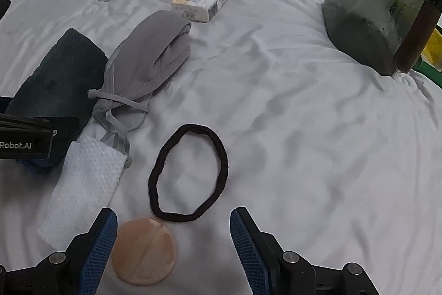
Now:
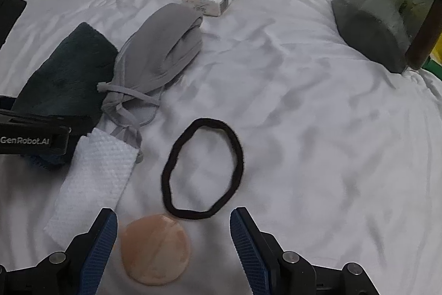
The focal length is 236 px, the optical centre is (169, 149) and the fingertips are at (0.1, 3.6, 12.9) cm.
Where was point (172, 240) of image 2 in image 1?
[159, 243]
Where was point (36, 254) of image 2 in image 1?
[31, 256]
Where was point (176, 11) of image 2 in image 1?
[164, 18]
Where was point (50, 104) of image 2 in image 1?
[40, 106]
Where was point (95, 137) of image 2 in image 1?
[85, 143]
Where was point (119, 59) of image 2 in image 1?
[109, 66]
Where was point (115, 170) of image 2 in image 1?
[104, 176]
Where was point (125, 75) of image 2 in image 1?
[115, 82]
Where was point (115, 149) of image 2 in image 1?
[104, 154]
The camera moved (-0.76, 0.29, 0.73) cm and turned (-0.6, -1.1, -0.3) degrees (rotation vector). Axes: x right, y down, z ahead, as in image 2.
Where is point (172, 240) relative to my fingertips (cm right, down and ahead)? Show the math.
Match in image 1: (159, 243)
Lens distortion: small
Without the rotation = (159, 243) rotated by (0.6, 1.1, 0.3) degrees = (163, 240)
Parallax in x = 163 - 172 = -9 px, too small to triangulate
Depth: about 16.5 cm
Right of the camera: about 0.2 cm
Down from the camera: about 6.7 cm
Offset = (right, down, depth) - fingertips = (0.2, 6.7, 16.5) - (0.1, 3.6, 12.9) = (0.1, 3.1, 3.6) cm
Is that point where the fingertips would close? no
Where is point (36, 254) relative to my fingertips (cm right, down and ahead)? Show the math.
Match in image 1: (31, 256)
Lens distortion: too large to triangulate
Depth: about 17.3 cm
Right of the camera: about -12.0 cm
Down from the camera: about 9.4 cm
Offset = (right, down, depth) - fingertips = (-12.0, 9.4, 17.3) - (0.1, 3.6, 12.9) = (-12.1, 5.8, 4.4) cm
Is that point where the fingertips would close? no
